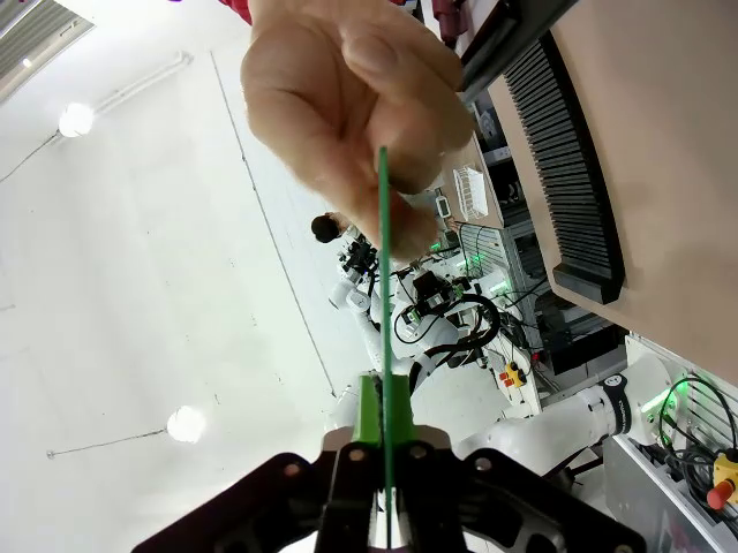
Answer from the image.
Which has the larger distance to the camera, the surface at (575,150) or the surface at (720,207)?
Answer:
Ranking the surface at (575,150) and the surface at (720,207) by depth, the farther comes out as the surface at (575,150).
I need the actual distance from the surface at (720,207) to the surface at (560,100), not the on-screen one. [cm]
Answer:
The surface at (720,207) and the surface at (560,100) sit about 28 centimeters from each other.
Taking depth into account, what's the distance between the surface at (575,150) and the surface at (242,467)? [cm]
Answer:
As the crow flies, the surface at (575,150) to the surface at (242,467) is 594 centimeters.
distance camera the surface at (132,22)
[cm]
Answer:
The surface at (132,22) has a depth from the camera of 338 centimeters.
